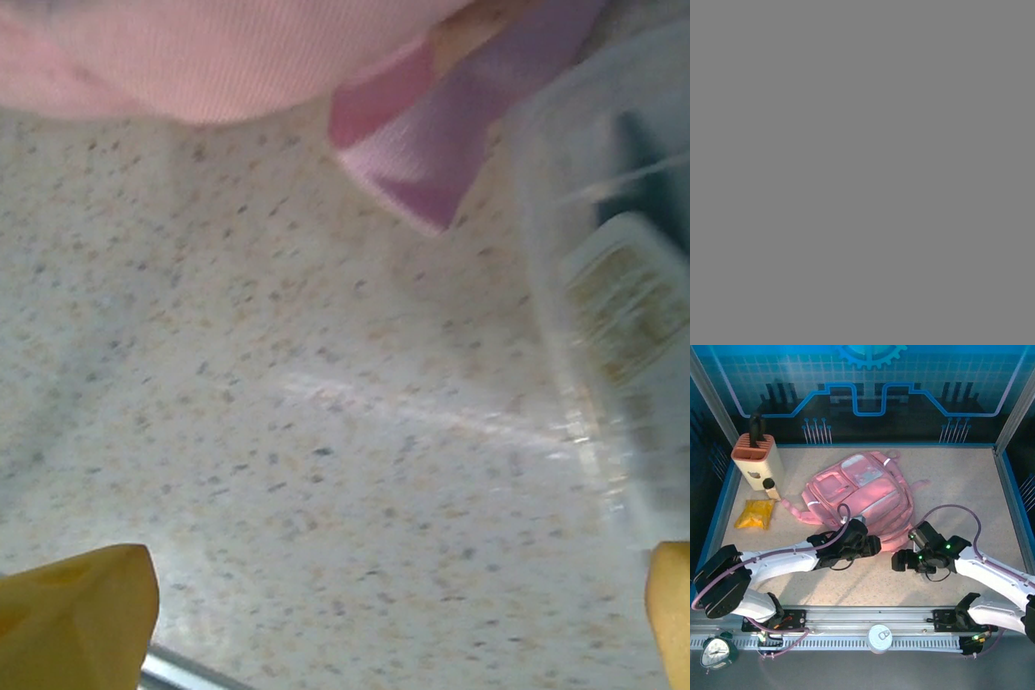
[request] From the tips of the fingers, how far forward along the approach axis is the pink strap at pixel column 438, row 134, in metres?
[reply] 0.059
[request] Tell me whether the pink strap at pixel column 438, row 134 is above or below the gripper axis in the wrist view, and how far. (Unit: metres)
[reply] up: 0.059
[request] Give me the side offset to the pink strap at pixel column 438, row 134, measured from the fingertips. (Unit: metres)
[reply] right: 0.008
